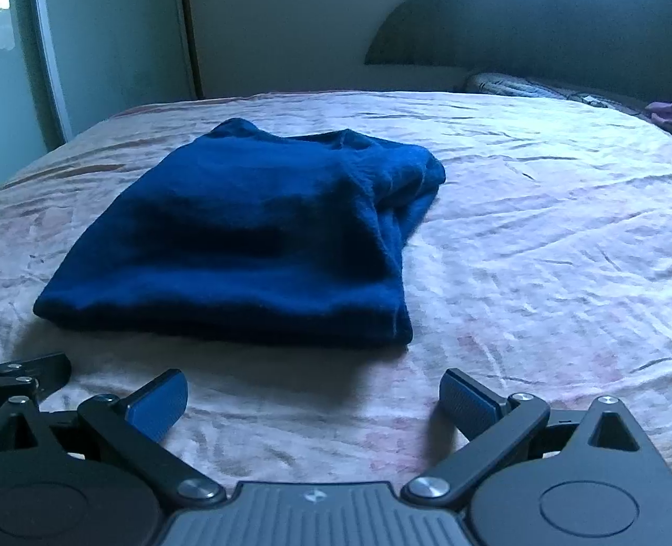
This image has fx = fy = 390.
**Find the depth of the spot at (267, 216).**
22.1 cm

**how far is the spot at (210, 283) from the spot at (222, 79) in real life**
163.4 cm

**Is the spot at (455, 297) nearer to the point the photo was taken from than the spot at (222, 79)? (yes/no)**
yes

**If you stretched a string from the spot at (267, 216) straight to the spot at (651, 297), how long would it be?**
24.0 cm

**Is the spot at (294, 271) farther from the camera than the spot at (614, 87)? (yes/no)**
no

**What's the depth of the spot at (651, 297) in this frame?**
18.3 cm

**camera to the spot at (210, 283) distance pls**
18.9 cm

